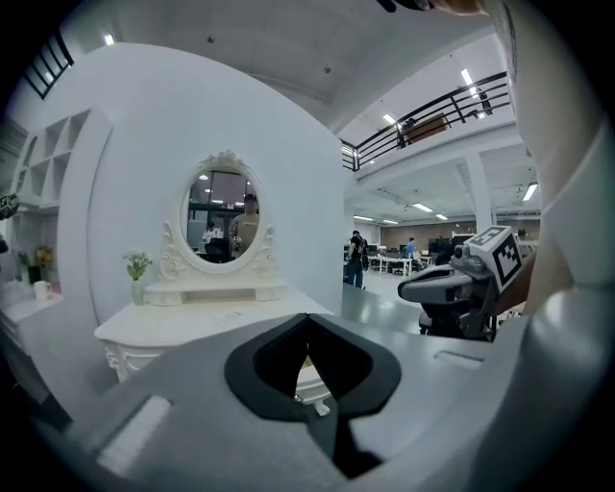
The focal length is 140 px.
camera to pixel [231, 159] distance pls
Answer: About 0.74m.
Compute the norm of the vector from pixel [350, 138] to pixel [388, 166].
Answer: About 2.72m.
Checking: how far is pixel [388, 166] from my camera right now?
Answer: About 2.61m.
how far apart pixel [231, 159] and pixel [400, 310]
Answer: About 3.00m.
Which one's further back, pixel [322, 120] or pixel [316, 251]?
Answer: Pixel [322, 120].
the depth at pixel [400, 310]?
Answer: About 2.13m.
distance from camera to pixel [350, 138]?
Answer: About 4.35m.
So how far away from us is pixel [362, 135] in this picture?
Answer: About 4.19m.
